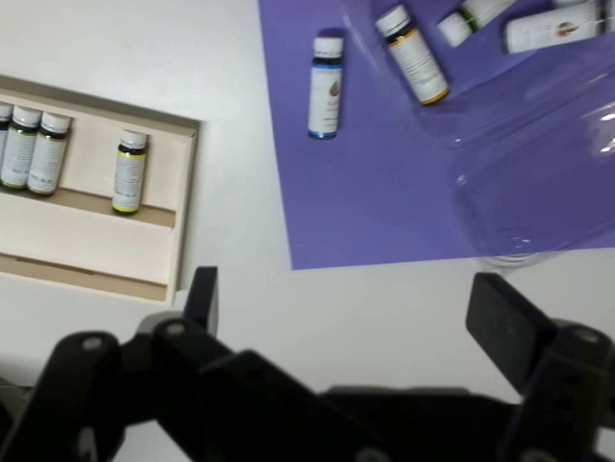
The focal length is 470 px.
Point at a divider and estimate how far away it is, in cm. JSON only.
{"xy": [90, 201], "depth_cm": 44.2}
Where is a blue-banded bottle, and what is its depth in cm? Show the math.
Location: (325, 96)
Opposite edges: (322, 138), (328, 31)
Span in the image = sqrt((328 - 322)**2 + (138 - 31)**2) = 107 px
True span ~ 8.2 cm
Depth = focal length * true span / span in the image = 470 * 8.2 / 107 = 36.0 cm
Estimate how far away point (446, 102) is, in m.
0.388
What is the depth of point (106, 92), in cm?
40.7
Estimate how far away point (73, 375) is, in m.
0.097
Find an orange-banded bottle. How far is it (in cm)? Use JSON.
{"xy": [418, 64], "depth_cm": 36.0}
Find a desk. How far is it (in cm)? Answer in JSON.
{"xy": [237, 154], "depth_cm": 42.5}
